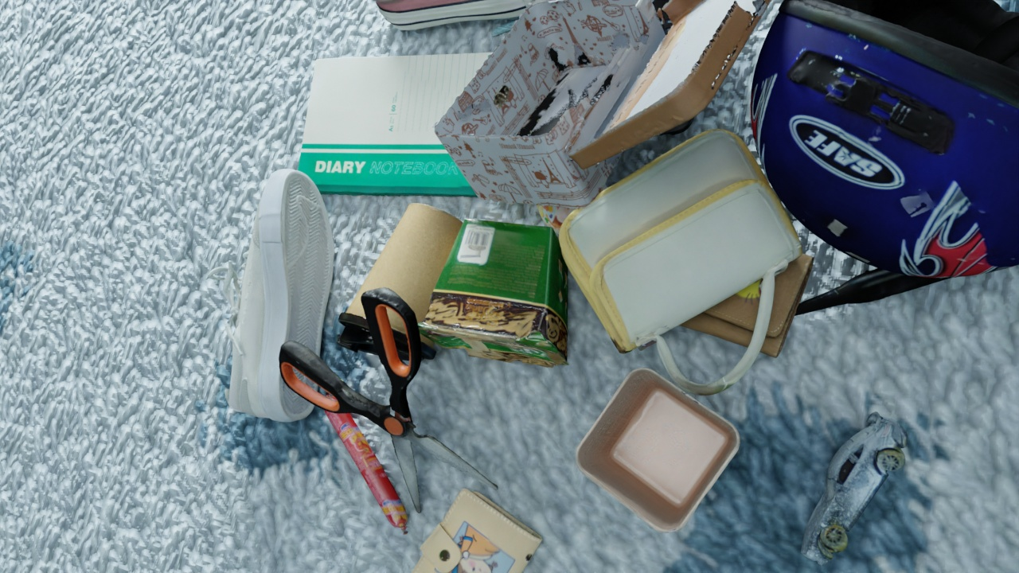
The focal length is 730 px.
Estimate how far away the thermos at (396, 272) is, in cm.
66.7
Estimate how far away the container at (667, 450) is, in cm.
55.9
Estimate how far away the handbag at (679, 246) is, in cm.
56.1
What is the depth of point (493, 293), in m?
0.570
